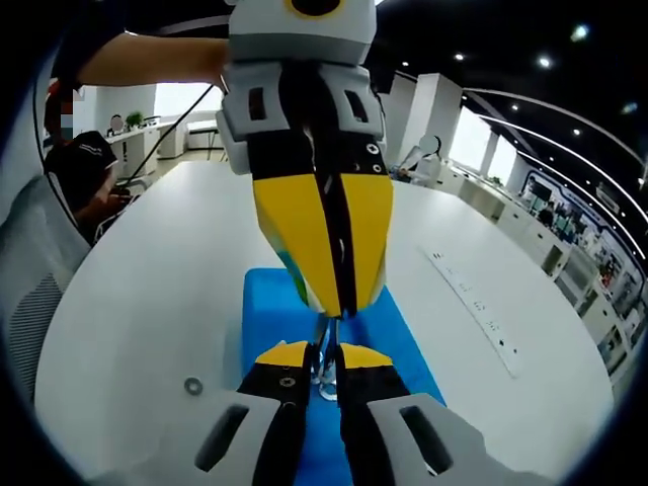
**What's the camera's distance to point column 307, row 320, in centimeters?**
Roughly 19.8 cm.

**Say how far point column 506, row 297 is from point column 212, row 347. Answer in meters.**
Roughly 0.472 m.

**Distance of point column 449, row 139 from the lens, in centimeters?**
Roughly 336.7 cm.

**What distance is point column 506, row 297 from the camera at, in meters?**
Roughly 0.296 m.

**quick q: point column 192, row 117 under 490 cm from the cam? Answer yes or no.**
Yes.

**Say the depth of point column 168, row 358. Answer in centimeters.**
Roughly 12.8 cm.

